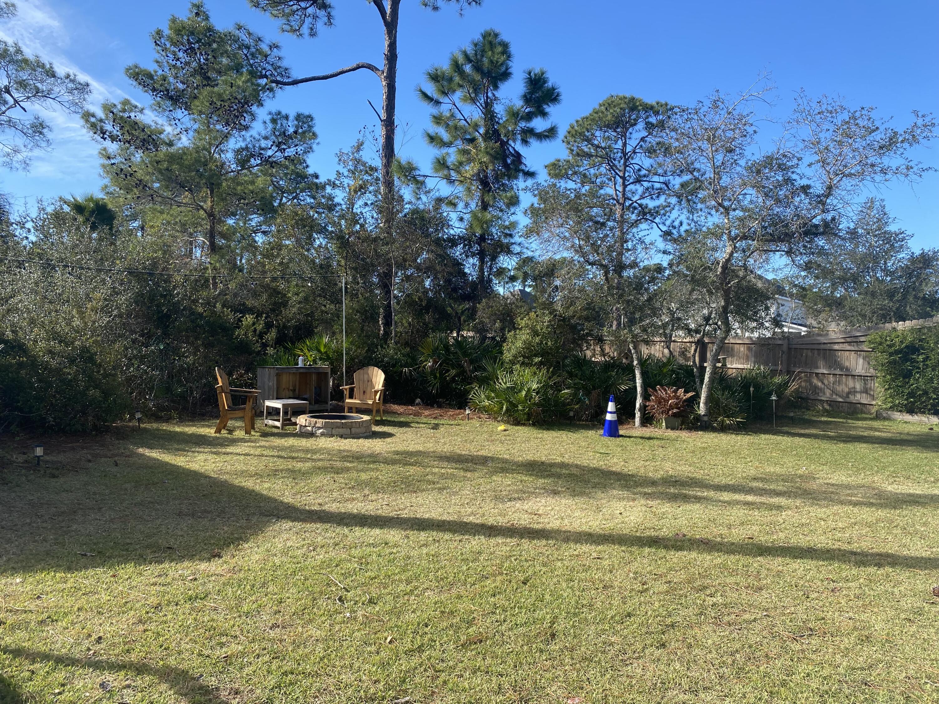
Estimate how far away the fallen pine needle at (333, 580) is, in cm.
400.0
